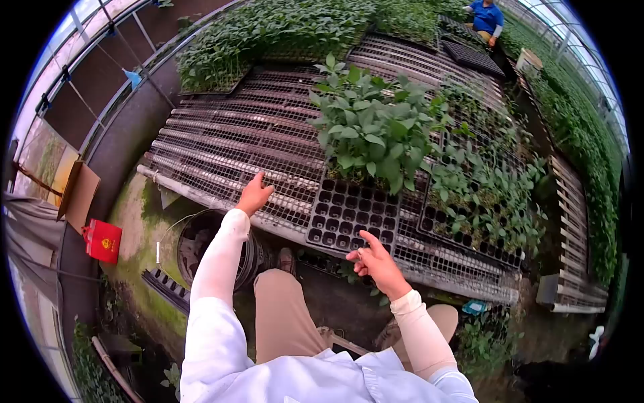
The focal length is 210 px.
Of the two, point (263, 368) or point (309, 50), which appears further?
point (309, 50)

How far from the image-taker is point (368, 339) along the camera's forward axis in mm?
770

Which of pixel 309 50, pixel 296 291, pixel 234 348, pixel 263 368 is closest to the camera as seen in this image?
pixel 263 368

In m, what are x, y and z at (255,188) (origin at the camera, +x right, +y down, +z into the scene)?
(-0.166, -0.043, 0.496)

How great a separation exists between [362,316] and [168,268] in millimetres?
1161

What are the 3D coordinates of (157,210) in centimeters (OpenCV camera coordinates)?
(-116.4, 3.3, 112.1)

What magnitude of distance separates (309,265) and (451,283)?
595 mm

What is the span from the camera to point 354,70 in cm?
50.7

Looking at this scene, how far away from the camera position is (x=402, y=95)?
1.838ft

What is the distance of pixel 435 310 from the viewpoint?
486 millimetres

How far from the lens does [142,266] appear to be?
3.160ft

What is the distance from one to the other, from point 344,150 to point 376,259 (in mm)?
296

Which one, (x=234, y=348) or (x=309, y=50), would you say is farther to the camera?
(x=309, y=50)

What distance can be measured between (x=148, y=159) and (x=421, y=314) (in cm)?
148.2

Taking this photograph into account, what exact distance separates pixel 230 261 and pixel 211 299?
97mm

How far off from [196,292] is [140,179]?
165.9 cm

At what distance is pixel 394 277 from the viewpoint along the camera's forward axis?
1.232 ft

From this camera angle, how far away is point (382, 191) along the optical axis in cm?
66.7

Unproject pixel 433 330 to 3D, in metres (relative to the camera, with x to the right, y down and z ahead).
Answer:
(0.223, 0.250, 0.314)

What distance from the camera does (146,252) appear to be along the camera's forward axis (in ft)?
3.326

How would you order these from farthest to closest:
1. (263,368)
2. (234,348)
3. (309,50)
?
1. (309,50)
2. (234,348)
3. (263,368)

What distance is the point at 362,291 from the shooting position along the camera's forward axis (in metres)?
0.884

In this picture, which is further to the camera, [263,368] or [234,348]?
[234,348]
